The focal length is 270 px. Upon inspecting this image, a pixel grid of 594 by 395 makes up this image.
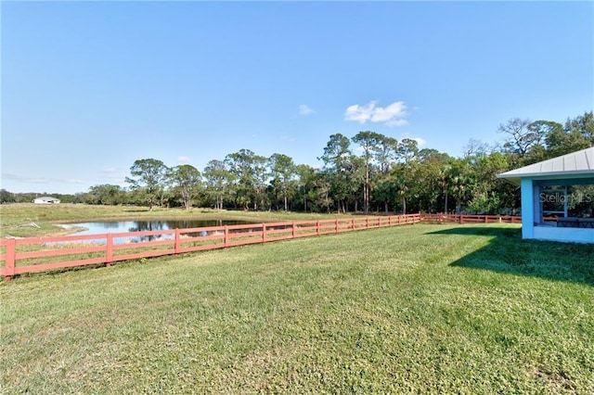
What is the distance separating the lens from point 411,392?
2.15 meters

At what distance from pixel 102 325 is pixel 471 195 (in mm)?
29044

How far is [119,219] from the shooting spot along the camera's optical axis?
3484 cm

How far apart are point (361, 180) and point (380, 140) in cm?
614

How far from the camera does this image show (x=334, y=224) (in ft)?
44.6

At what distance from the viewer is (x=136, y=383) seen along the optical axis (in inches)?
90.4

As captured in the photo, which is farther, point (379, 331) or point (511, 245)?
point (511, 245)

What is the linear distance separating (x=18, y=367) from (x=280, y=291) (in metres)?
2.97

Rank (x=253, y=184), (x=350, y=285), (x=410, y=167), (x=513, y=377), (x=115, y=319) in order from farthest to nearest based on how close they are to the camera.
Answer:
1. (x=253, y=184)
2. (x=410, y=167)
3. (x=350, y=285)
4. (x=115, y=319)
5. (x=513, y=377)

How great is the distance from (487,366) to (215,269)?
505 centimetres

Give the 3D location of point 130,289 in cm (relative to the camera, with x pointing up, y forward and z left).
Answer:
(-158, 469, 286)

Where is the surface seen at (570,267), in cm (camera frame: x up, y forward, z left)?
(-139, 543, -542)

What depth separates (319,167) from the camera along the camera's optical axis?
4431cm

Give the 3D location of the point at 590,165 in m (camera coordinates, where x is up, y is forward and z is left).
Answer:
(0.92, 7.83, -8.41)

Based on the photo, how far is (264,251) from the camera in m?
8.19

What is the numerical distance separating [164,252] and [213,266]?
2.37m

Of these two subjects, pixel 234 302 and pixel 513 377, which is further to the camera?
pixel 234 302

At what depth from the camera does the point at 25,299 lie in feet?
14.3

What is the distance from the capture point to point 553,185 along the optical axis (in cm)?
935

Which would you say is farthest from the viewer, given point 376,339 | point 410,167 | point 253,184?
point 253,184

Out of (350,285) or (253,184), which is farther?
(253,184)

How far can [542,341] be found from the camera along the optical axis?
2.80 meters

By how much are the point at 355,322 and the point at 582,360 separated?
206cm
